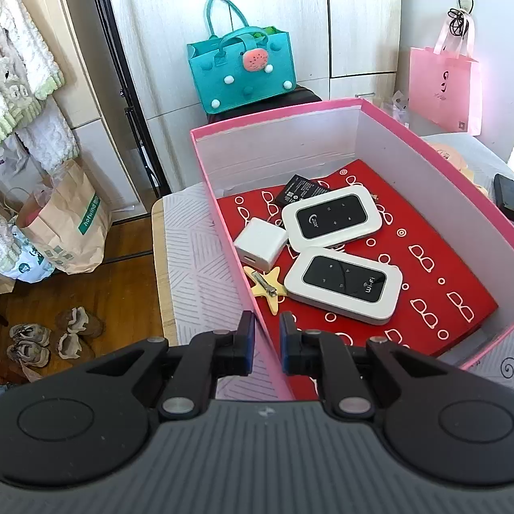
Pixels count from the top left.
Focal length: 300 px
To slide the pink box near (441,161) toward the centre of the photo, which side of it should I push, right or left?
right

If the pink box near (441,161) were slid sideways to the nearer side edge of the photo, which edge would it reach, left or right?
right

